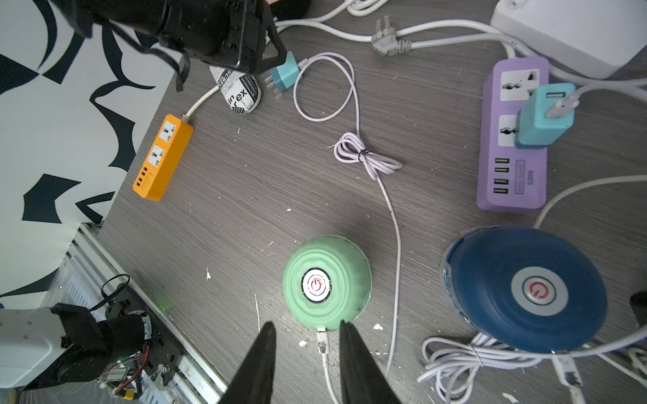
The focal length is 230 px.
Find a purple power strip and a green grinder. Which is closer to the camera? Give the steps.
Purple power strip: at (511, 167), depth ≈ 23.7 cm
Green grinder: at (327, 278), depth ≈ 20.4 cm
Comparison: 20.4 < 23.7
Closer: green grinder
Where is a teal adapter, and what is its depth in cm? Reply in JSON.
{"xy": [540, 131], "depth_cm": 20.2}
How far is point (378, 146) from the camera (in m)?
0.323
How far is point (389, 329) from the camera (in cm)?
27.9
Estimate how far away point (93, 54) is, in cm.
42.9
